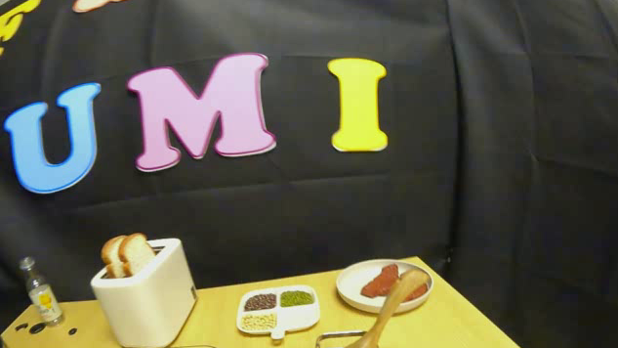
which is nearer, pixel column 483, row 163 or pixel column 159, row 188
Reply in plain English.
That would be pixel column 159, row 188.
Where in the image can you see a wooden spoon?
column 376, row 331
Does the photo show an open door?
No
